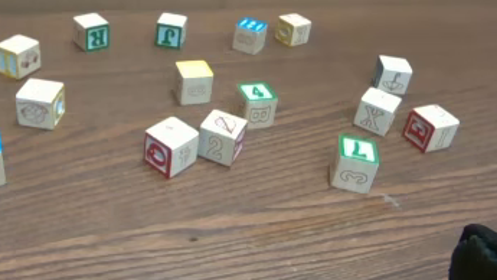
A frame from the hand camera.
**Would the wooden cube located at <169, 147> be too far for the gripper if its fingertips can move just 60 centimetres? Reply YES or NO.**
NO

**Toward the wooden cube located at <169, 147> in the image: is the whitish cube located at <38, 98> moved up or down?**
Down

**In terms of the image's left and right, which way does the wooden cube located at <169, 147> go to reach the green-faced cube located at <355, 165>?**
Right

**If the green-faced cube located at <355, 165> stays put, which way does the whitish cube located at <38, 98> go to reach it, right or left?**
Right

**Would a 38 centimetres advance along the gripper axis leave the fingertips short of the level of the green-faced cube located at <355, 165>? Reply YES or NO.**
NO

